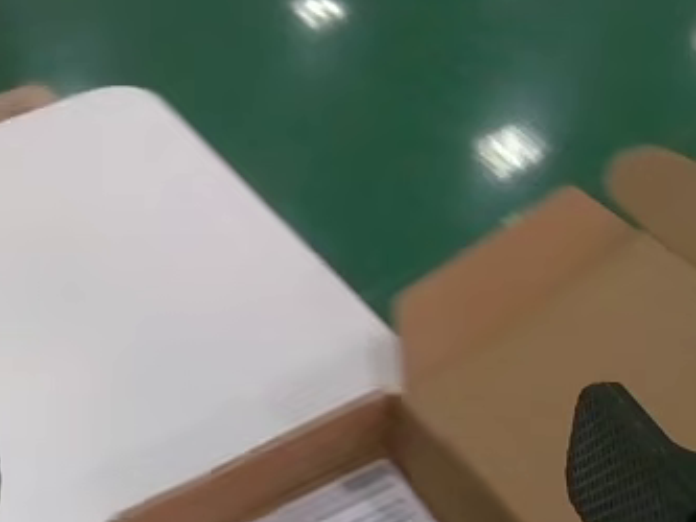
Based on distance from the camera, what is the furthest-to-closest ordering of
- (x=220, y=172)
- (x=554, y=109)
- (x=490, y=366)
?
1. (x=554, y=109)
2. (x=220, y=172)
3. (x=490, y=366)

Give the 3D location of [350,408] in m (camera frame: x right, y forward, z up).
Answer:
(0.000, 0.493, -0.080)

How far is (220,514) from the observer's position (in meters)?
0.478

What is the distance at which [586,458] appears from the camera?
14.7 centimetres

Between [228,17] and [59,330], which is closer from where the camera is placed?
[59,330]

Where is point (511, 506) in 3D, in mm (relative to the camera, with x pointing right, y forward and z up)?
(79, 451, -122)

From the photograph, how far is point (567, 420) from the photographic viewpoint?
18.74 inches

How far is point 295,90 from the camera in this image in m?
2.236

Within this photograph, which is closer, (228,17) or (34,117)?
(34,117)

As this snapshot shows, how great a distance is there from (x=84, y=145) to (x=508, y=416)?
1.468 ft

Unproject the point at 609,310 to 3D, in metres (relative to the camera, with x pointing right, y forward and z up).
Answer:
(0.137, 0.506, -0.028)

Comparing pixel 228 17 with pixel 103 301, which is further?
pixel 228 17

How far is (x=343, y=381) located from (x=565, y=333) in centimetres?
14.0

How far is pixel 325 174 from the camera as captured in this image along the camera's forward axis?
2.019 meters

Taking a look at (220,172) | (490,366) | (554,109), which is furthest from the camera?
(554,109)

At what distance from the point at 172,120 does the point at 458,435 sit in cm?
41.8

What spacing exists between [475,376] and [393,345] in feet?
0.320

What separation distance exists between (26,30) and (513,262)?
2327 millimetres

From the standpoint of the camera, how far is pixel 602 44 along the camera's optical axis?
2.302 metres

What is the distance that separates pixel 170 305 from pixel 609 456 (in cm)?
50.8

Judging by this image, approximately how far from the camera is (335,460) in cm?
50.7

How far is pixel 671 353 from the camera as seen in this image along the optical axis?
484 millimetres

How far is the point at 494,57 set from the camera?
228.8 cm
